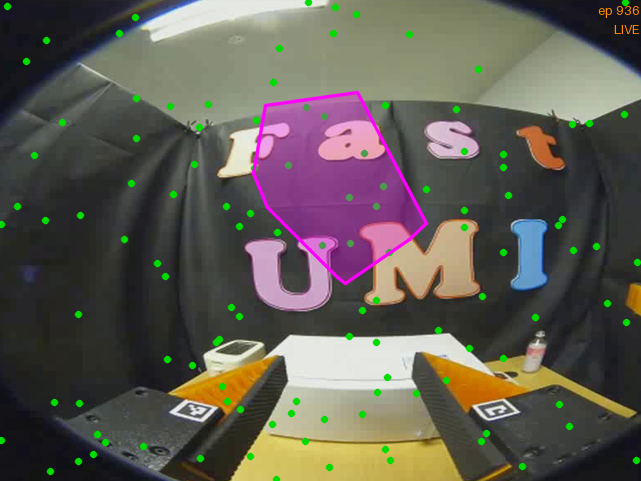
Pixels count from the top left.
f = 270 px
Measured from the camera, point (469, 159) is 68 centimetres away.
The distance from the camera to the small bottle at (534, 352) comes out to 45 centimetres.
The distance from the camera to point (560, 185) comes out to 61 centimetres.
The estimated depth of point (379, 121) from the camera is 75 centimetres.
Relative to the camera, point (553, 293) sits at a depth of 57 centimetres.
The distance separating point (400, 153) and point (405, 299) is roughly 48 centimetres.
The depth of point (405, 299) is 67 centimetres.
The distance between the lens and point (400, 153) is 72 centimetres.
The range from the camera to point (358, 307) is 69 centimetres.
